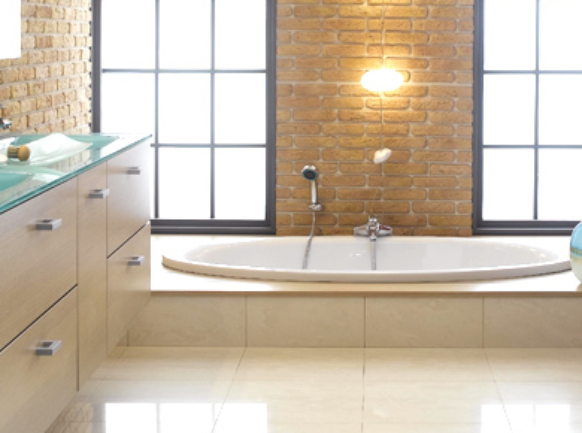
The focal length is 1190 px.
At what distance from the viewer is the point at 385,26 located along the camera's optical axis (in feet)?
20.6

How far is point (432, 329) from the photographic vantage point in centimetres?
523

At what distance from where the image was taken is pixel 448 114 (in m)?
6.34

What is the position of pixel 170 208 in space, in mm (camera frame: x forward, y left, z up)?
(6722, 679, 47)

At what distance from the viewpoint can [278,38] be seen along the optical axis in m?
6.31

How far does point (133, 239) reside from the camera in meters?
4.57

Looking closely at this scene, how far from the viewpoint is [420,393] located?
15.0 feet

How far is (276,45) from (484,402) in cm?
262

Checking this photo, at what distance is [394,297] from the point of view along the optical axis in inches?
206

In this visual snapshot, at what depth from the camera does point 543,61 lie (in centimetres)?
655

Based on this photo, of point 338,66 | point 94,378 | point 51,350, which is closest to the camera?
point 51,350

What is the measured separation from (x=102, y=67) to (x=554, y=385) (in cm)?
317

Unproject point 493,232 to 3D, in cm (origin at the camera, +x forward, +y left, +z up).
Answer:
(650, -110, -8)

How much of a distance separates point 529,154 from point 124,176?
2942 mm

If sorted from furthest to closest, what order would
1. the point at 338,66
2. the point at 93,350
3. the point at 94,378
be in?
the point at 338,66, the point at 94,378, the point at 93,350

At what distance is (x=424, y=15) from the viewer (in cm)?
628

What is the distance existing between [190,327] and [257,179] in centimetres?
159

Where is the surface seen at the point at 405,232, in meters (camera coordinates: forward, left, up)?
(6.40, -0.61, -0.08)

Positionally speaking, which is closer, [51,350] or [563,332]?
[51,350]

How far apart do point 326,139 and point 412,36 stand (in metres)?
0.72

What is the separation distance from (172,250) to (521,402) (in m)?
2.13

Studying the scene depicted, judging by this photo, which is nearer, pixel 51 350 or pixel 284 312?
pixel 51 350
